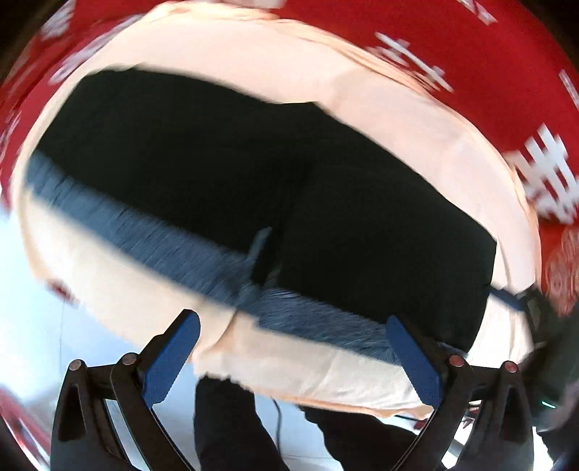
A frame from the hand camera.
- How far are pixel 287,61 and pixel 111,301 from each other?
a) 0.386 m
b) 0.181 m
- a) 0.386 m
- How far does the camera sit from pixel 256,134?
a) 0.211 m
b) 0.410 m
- a) 0.211 m
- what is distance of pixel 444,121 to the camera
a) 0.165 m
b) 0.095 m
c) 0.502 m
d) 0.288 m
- d) 0.288 m
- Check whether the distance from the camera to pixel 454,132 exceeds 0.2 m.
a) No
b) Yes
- b) Yes
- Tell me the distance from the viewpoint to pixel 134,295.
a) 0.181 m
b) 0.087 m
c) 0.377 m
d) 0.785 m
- a) 0.181 m
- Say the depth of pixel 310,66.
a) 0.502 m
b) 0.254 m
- b) 0.254 m
